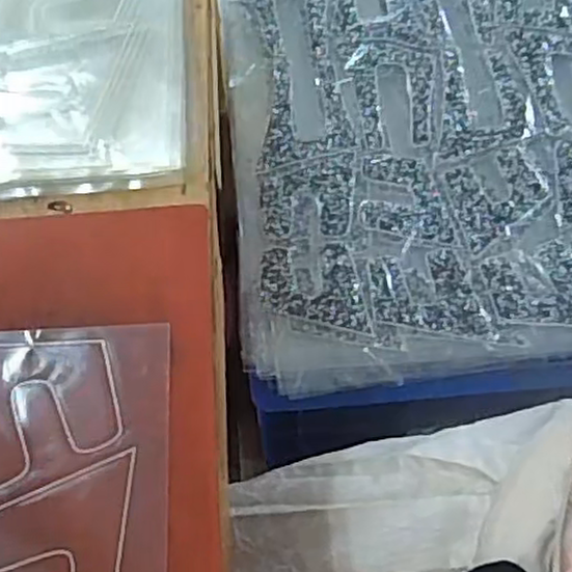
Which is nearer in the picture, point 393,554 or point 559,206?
point 393,554

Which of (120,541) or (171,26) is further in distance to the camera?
(171,26)

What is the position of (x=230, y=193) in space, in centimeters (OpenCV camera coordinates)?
(-6.8, -11.4, 90.0)

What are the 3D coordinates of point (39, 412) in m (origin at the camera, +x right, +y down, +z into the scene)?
(-0.153, 0.078, 0.456)

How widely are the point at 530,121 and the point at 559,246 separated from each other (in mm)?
151

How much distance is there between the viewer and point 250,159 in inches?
31.28

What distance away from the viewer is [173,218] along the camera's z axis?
50.8cm

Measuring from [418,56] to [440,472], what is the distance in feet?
1.620

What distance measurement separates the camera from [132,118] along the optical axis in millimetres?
542

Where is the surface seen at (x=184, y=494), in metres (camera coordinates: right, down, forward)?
(-0.062, 0.126, 0.450)

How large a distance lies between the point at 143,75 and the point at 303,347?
0.990 ft

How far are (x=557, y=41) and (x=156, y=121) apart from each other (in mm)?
534

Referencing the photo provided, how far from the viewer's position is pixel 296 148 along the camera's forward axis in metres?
0.798

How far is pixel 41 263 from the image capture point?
492mm

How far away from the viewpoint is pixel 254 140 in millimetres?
804

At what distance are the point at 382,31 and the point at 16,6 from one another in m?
0.441

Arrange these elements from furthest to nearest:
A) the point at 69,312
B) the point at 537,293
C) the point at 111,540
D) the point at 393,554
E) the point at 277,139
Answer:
the point at 277,139 > the point at 537,293 > the point at 393,554 > the point at 69,312 > the point at 111,540

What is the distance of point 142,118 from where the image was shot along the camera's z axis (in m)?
0.542

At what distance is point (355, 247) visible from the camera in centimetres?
75.3

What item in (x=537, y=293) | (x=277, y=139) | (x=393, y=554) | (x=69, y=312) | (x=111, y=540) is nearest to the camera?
(x=111, y=540)

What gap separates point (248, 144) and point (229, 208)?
0.392 ft

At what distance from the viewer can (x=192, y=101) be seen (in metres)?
0.562

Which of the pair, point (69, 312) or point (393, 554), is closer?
point (69, 312)
